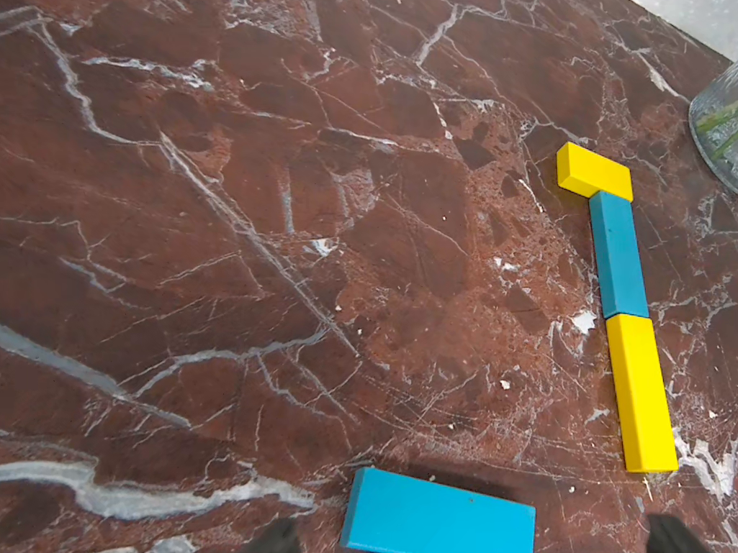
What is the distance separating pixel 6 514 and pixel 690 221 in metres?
0.454

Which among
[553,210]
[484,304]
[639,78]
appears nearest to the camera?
[484,304]

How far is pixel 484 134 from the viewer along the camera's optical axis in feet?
1.094

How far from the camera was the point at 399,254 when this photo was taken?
0.914 ft

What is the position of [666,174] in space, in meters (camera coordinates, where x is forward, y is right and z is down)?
(0.386, 0.265, -0.086)

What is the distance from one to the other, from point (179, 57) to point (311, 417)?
0.192m

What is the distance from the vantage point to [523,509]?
0.228 meters

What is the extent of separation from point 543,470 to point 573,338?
0.269 ft

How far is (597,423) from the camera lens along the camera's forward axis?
27.4 centimetres

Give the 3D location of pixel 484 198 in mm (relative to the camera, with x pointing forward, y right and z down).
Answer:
(312, 78, -49)

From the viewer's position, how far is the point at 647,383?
0.278 metres

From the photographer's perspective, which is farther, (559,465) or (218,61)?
(218,61)

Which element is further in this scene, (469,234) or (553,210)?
(553,210)

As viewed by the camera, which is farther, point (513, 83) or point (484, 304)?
point (513, 83)

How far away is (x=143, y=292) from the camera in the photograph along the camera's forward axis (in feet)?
0.773

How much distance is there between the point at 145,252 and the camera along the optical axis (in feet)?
0.795

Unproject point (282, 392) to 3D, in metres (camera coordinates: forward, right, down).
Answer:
(0.235, -0.036, 0.050)

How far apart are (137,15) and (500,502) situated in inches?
11.86

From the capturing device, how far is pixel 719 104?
0.397 meters

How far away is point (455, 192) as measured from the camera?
12.08 inches

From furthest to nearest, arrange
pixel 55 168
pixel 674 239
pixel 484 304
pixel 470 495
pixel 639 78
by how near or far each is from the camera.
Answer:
pixel 639 78 > pixel 674 239 > pixel 484 304 > pixel 55 168 > pixel 470 495

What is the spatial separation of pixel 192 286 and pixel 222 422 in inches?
2.33

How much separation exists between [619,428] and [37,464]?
0.282m
